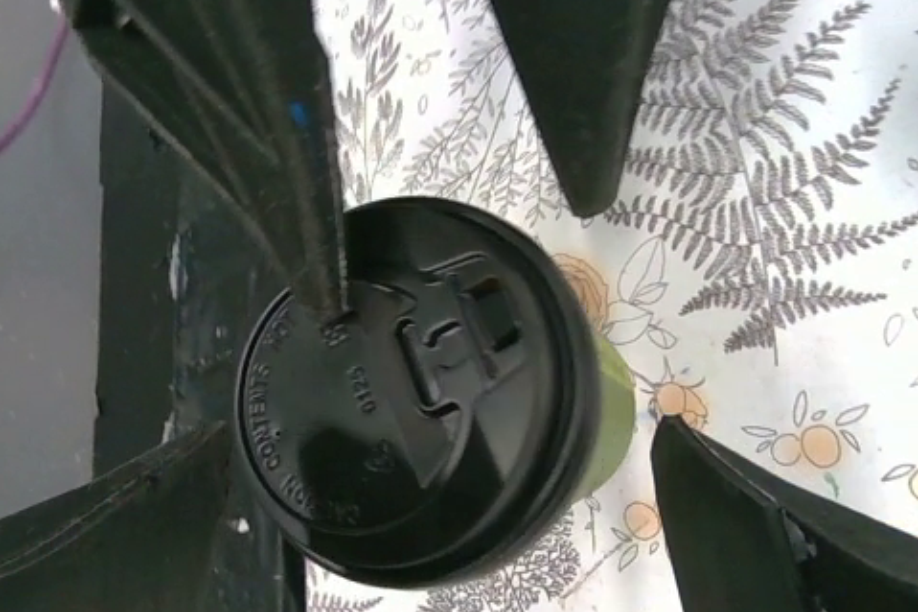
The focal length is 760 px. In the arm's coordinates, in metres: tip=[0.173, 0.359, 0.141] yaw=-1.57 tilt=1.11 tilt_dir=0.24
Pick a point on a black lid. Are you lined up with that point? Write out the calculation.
Black lid: at (420, 432)
Where the gripper would land if lowered vertically: (452, 442)
Offset right in the image ≈ -0.007 m
Offset up in the image ≈ 0.002 m
Image right, in the arm's axes = (cos(yaw), sin(yaw)) = (cos(-1.57), sin(-1.57)) = (0.001, -1.000)
Image up, in the arm's axes = (-sin(yaw), cos(yaw)) = (1.000, 0.001)
Move = offset right · image right + offset up · image up = -0.007 · (0.001, -1.000) + 0.002 · (1.000, 0.001) = (0.002, 0.007) m
Goal = tip + move = (0.173, 0.359) + (0.002, 0.007) = (0.175, 0.366) m
Distance to move = √(0.002² + 0.007²) = 0.007 m
Lined up (within 0.02 m)? 0.007 < 0.02, so yes
